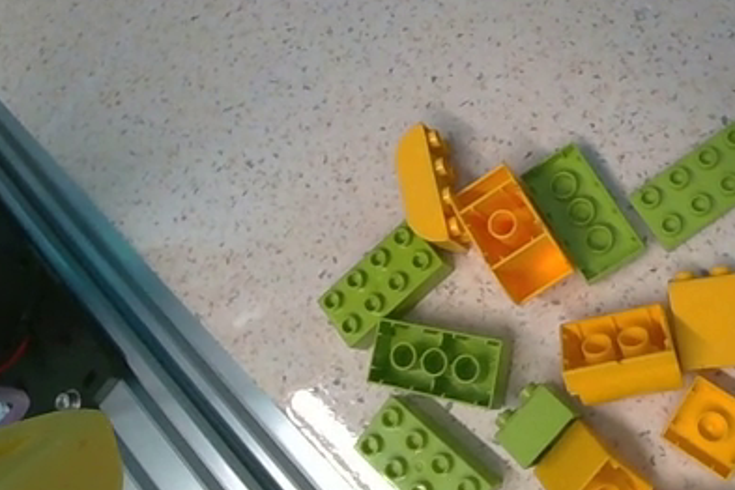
In a 180-degree rotated copy of this photo, is the gripper to the left of the green brick at column 586, row 221?
Answer:
no
With col = int(2 * x / width), which index would the green brick at column 586, row 221 get, column 1 or column 0?
Answer:
column 1
